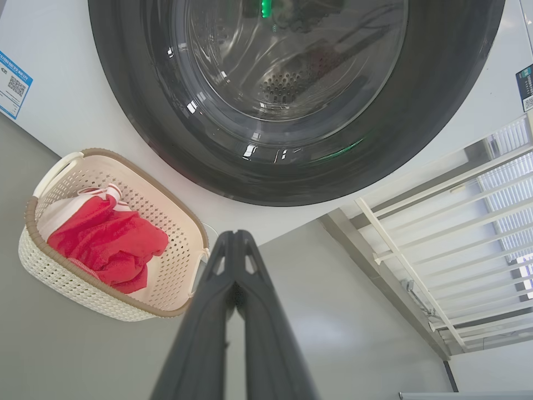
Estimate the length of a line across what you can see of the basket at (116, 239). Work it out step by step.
Real size ≈ 24.6 cm
Opposite edges: (79, 303), (152, 177)
Size in the image = √((152 − 79)² + (303 − 177)²) = 146 px
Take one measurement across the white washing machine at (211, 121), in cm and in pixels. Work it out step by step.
Real size ≈ 81.9 cm
Opposite edges: (15, 121), (509, 121)
Size in the image = 509 − 15 = 494 px
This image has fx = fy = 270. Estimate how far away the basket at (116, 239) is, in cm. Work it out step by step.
Distance from the camera = focal length × real size / size in the image = 270 × 24.6 / 146 = 45.5 cm
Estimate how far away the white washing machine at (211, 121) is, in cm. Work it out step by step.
Distance from the camera = focal length × real size / size in the image = 270 × 81.9 / 494 = 44.8 cm
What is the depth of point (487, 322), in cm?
172.1
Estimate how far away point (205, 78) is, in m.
0.43
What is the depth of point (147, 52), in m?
0.36
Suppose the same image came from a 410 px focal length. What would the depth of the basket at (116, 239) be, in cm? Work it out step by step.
Distance from the camera = focal length × real size / size in the image = 410 × 24.6 / 146 = 69.1 cm
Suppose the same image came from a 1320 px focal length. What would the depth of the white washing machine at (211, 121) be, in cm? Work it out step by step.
Distance from the camera = focal length × real size / size in the image = 1320 × 81.9 / 494 = 218.8 cm
